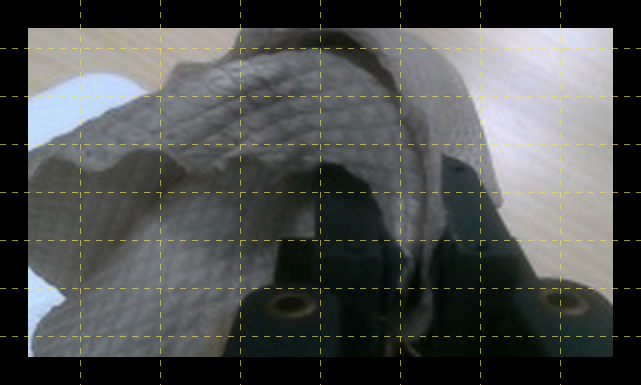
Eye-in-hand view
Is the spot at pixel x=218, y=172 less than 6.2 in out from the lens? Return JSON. {"estimate": true}
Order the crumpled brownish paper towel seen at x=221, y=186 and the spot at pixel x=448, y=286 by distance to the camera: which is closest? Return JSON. {"estimate": "spot at pixel x=448, y=286"}
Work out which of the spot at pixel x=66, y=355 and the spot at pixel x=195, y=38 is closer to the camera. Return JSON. {"estimate": "spot at pixel x=66, y=355"}
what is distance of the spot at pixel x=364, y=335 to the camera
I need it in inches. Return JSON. {"estimate_in": 3.0}
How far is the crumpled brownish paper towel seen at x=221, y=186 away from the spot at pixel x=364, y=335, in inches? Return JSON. {"estimate_in": 1.4}
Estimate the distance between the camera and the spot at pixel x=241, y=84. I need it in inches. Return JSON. {"estimate_in": 3.5}
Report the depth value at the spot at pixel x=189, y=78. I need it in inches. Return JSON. {"estimate_in": 3.7}
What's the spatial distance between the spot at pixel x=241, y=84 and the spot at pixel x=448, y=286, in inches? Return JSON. {"estimate_in": 1.6}
